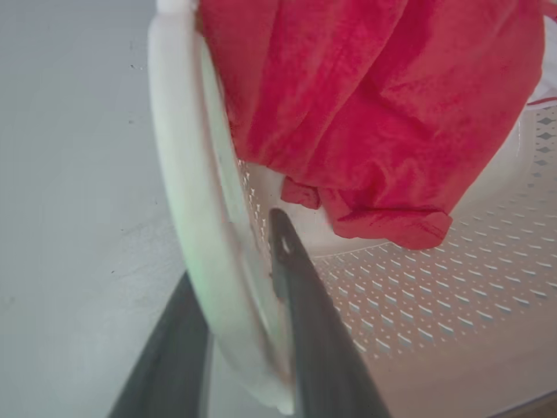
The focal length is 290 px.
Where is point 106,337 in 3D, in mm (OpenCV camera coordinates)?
(-155, 116, 247)

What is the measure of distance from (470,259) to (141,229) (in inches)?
10.51

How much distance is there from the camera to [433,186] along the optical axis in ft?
0.693

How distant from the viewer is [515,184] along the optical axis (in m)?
0.275

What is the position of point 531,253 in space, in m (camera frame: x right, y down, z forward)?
(0.191, 0.034, 0.222)

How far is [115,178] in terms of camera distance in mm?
218

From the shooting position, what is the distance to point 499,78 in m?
0.182

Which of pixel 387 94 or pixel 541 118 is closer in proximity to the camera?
pixel 387 94

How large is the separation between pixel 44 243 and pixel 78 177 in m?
0.065

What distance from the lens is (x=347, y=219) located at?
0.775ft

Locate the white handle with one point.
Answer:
[177,146]

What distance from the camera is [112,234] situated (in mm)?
232

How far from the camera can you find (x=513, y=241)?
237mm

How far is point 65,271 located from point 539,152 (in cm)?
43.5

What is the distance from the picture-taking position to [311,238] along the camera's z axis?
0.262 metres

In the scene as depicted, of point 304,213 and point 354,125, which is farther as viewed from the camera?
point 304,213

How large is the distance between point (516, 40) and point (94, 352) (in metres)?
0.395
